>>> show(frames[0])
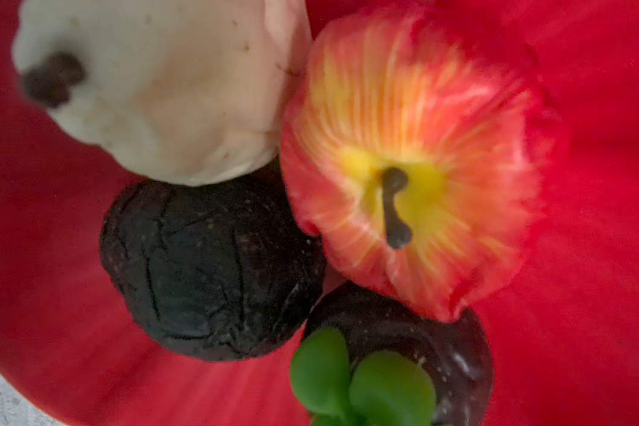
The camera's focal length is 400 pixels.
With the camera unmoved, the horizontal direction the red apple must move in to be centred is left.
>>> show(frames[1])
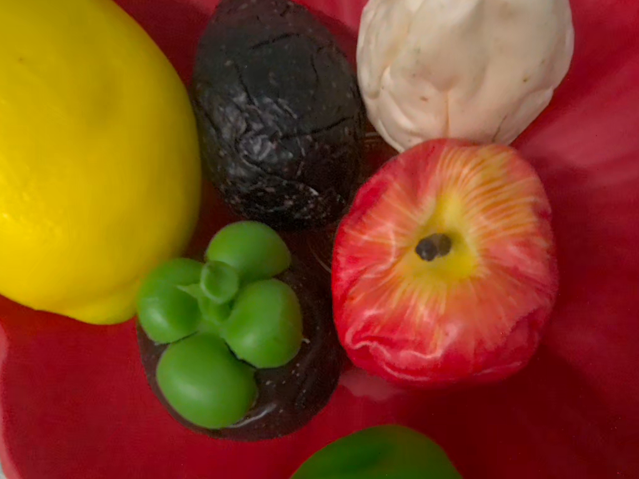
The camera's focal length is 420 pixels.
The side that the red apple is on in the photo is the right.
